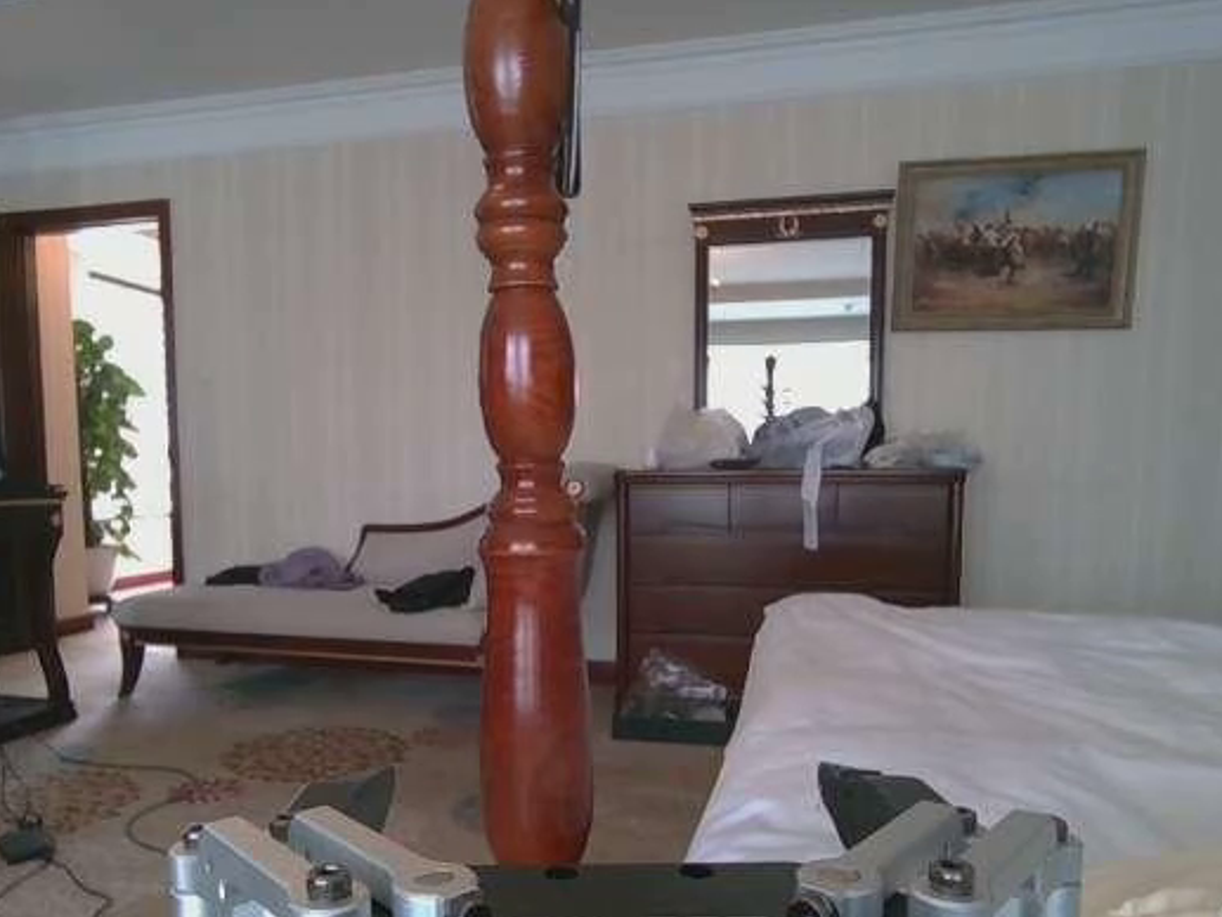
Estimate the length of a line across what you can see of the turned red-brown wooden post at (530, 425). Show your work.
True size ≈ 6.7 cm
Edges: (485, 427), (570, 425)
Size in the image = √((570 − 485)² + (427 − 425)²) = 85 px
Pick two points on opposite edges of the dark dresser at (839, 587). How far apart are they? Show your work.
True size ≈ 113.6 cm
Edges: (620, 587), (958, 587)
Size in the image = 958 − 620 = 338 px
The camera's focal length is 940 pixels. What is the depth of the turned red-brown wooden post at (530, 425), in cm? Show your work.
Depth = focal length × true size ÷ size in the image = 940 × 6.7 ÷ 85 = 74.1 cm
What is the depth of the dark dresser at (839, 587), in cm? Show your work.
Depth = focal length × true size ÷ size in the image = 940 × 113.6 ÷ 338 = 315.9 cm
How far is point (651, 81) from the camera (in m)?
3.64
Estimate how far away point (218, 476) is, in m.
4.28
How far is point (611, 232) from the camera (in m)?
3.73
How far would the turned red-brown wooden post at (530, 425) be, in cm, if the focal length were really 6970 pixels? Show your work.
Depth = focal length × true size ÷ size in the image = 6970 × 6.7 ÷ 85 = 549.4 cm
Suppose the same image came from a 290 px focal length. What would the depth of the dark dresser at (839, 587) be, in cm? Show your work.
Depth = focal length × true size ÷ size in the image = 290 × 113.6 ÷ 338 = 97.5 cm
